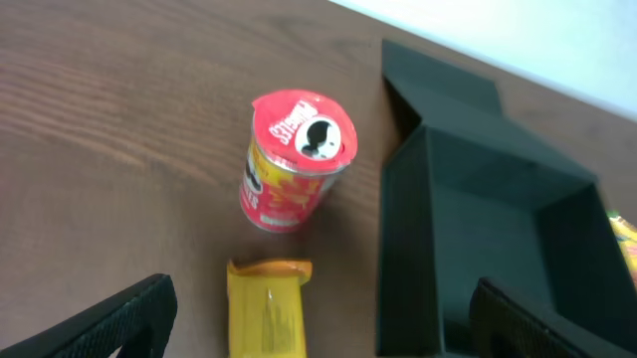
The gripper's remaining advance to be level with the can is 0.12 m.
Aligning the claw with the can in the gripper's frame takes 0.01 m left and 0.00 m up.
